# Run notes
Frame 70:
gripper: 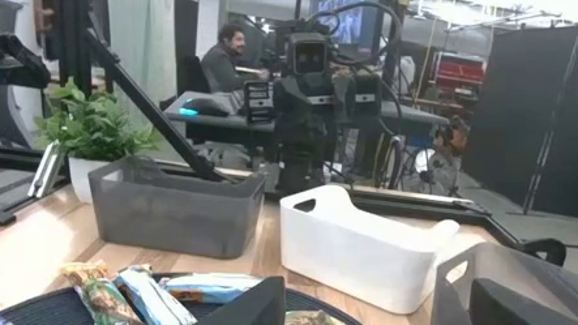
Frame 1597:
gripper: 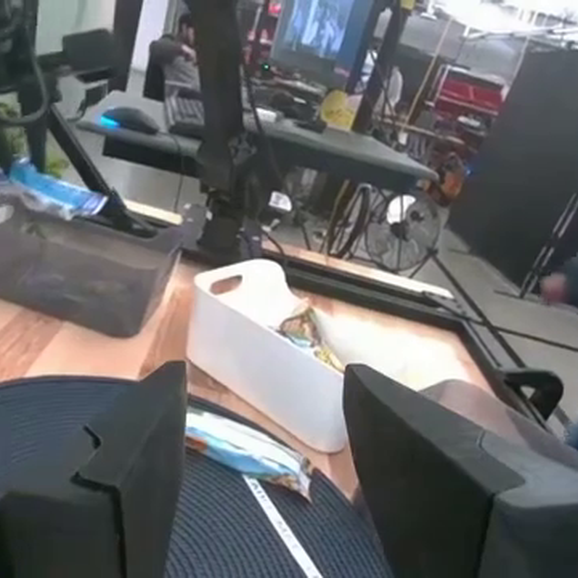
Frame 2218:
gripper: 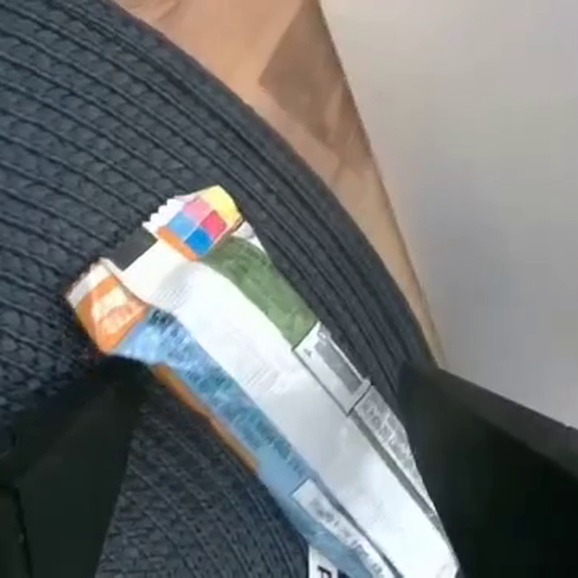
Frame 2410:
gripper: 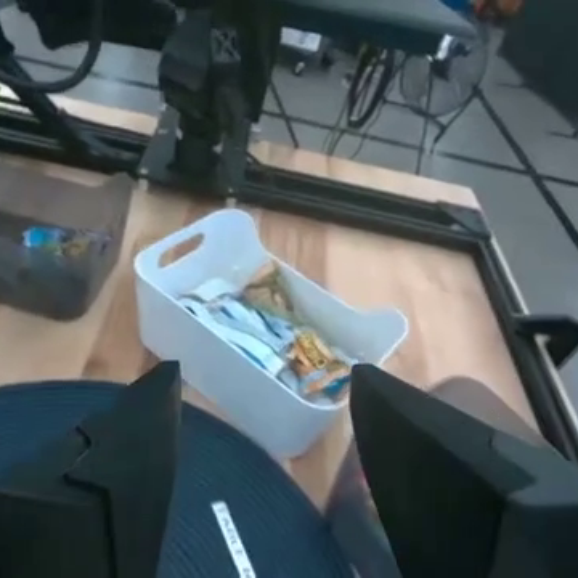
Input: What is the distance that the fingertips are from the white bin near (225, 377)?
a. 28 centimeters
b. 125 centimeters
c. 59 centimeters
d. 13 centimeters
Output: a
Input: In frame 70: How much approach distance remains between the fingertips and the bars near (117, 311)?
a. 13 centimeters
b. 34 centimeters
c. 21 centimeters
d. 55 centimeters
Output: c
